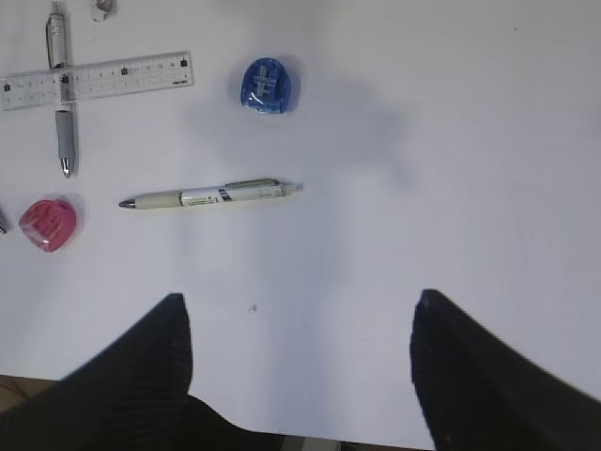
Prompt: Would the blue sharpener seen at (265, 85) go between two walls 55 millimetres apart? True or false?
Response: true

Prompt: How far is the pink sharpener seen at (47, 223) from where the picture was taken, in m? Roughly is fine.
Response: approx. 0.38 metres

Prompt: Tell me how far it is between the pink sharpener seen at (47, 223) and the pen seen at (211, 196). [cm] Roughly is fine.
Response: approx. 14 centimetres

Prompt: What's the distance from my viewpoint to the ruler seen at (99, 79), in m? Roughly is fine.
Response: approx. 0.39 metres

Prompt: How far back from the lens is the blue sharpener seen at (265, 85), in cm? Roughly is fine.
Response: approx. 35 centimetres

